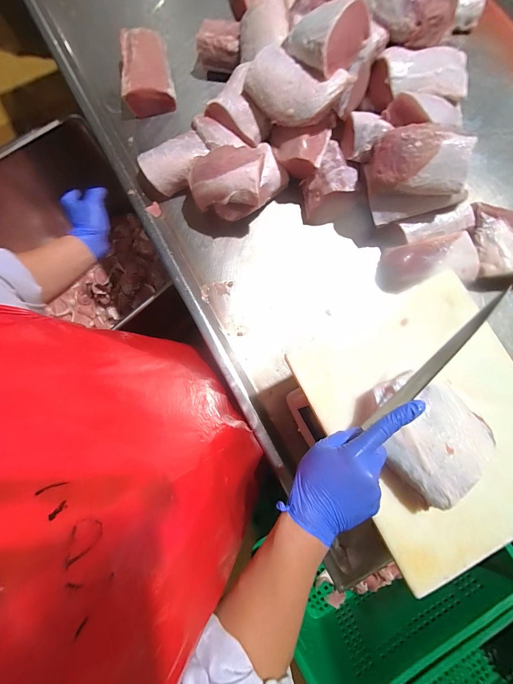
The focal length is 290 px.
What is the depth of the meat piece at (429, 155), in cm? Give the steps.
Opposite edges: (369, 159), (470, 159)
Physical size: about 19.0 cm
Size in pixels = 470 - 369 = 101 px
Depth = focal length * physical size / size in pixels = 290 * 19.0 / 101 = 54.6 cm
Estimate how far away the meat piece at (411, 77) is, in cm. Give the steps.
Opposite edges: (369, 81), (468, 73)
Physical size: about 20.3 cm
Size in pixels = sqrt((468 - 369)^2 + (81 - 73)^2) = 99 px
Depth = focal length * physical size / size in pixels = 290 * 20.3 / 99 = 59.5 cm
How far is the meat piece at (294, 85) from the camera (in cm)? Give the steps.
Opposite edges: (247, 68), (338, 100)
Physical size: about 19.4 cm
Size in pixels = sqrt((338 - 247)^2 + (100 - 68)^2) = 96 px
Depth = focal length * physical size / size in pixels = 290 * 19.4 / 96 = 58.6 cm
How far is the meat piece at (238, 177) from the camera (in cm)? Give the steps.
Opposite edges: (188, 182), (287, 182)
Physical size: about 21.9 cm
Size in pixels = 287 - 188 = 99 px
Depth = focal length * physical size / size in pixels = 290 * 21.9 / 99 = 64.2 cm
